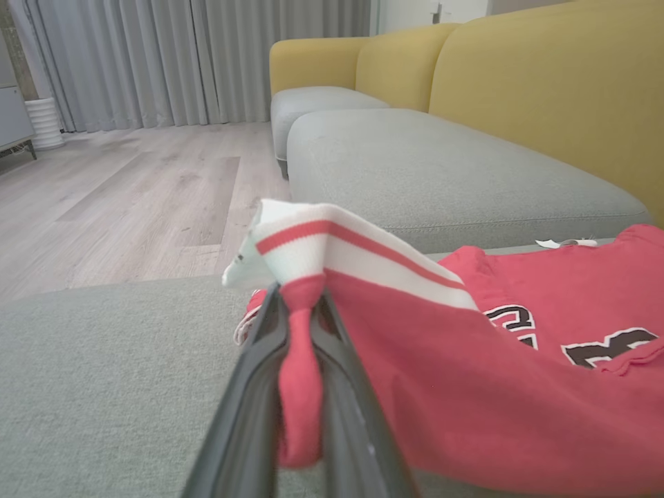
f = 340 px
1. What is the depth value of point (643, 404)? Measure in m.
0.172 metres
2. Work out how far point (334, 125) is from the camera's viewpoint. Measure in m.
1.076 metres
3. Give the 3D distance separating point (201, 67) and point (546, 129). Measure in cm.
304.6 centimetres
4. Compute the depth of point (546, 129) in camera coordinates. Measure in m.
0.876 metres
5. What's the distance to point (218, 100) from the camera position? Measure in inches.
124.2 inches
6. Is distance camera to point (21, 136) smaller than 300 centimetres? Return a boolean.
true
